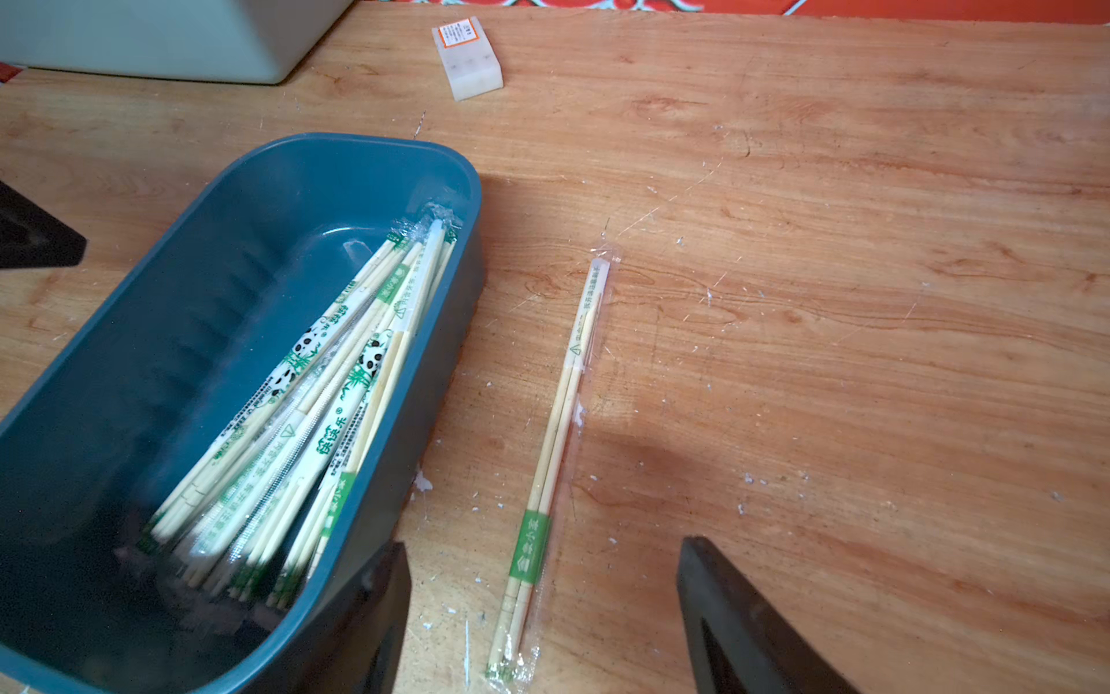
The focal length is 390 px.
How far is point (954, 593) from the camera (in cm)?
16.3
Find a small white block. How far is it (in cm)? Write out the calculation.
Location: (472, 66)
Edges: (443, 66), (492, 50)
Apparent span = √((492 − 443)² + (66 − 50)²) = 52 px
Physical span ≈ 4.7 cm
Distance = focal length × physical span / apparent span = 390 × 4.7 / 52 = 35.2 cm
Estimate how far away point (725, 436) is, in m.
0.199
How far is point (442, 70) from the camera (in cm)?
38.8
